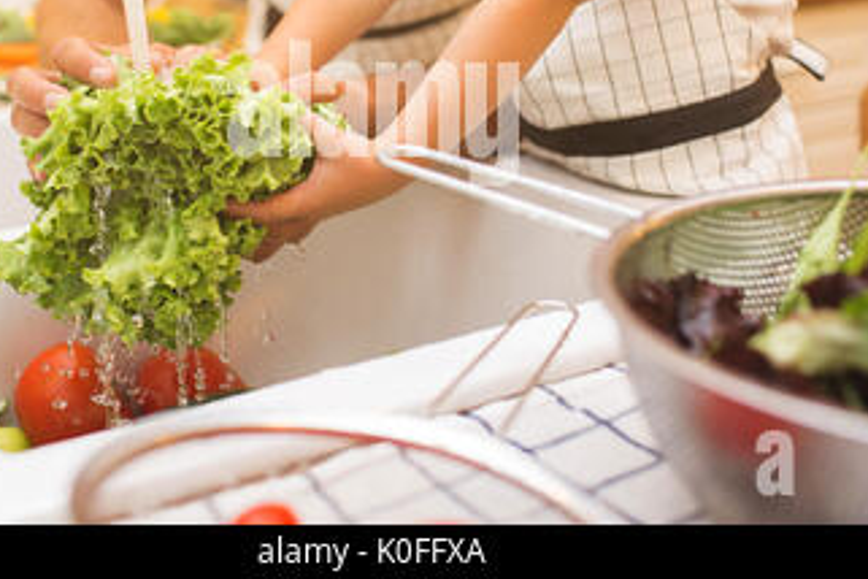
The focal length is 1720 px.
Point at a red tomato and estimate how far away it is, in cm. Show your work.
Pixel: (196, 380)
Endpoints: (136, 390), (233, 372)
Apparent size = √((233 - 136)² + (390 - 372)²) = 99 px
Real size ≈ 6.7 cm
Distance from the camera = focal length · real size / apparent size = 1720 · 6.7 / 99 = 116.4 cm
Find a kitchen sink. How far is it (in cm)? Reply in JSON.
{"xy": [277, 331], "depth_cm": 127.5}
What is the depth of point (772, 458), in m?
0.728
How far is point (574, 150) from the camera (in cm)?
124.2
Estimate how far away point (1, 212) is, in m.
1.435
